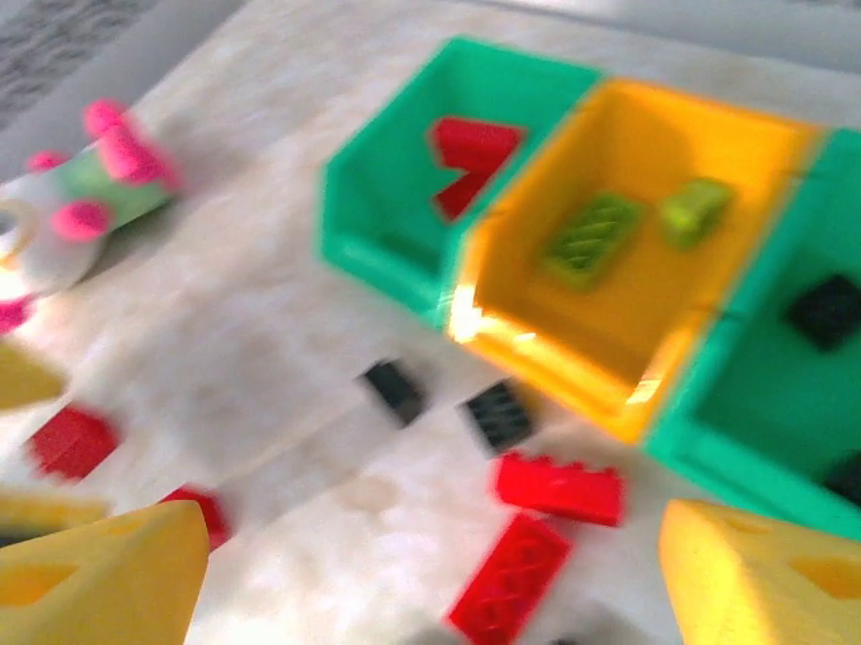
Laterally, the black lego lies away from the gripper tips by 20.6cm right.
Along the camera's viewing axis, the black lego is 27.4cm out.
